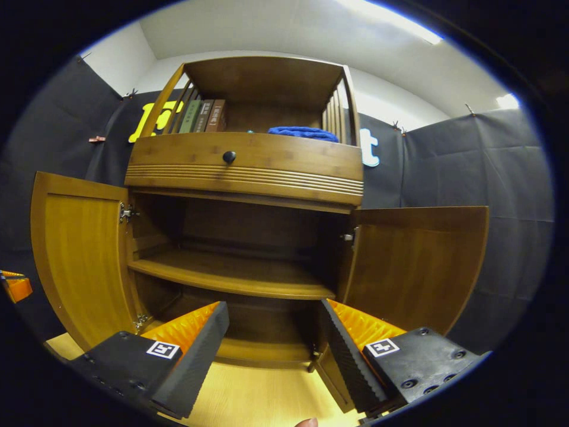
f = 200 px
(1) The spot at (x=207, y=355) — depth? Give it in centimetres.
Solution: 8cm
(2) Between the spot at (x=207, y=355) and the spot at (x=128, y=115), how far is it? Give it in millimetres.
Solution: 1120mm
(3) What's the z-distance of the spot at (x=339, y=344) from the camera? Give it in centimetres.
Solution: 8cm
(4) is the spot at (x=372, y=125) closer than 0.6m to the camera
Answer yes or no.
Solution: No
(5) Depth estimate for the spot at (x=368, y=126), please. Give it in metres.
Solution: 1.12m
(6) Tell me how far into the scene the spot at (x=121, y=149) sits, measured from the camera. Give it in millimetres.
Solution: 601mm
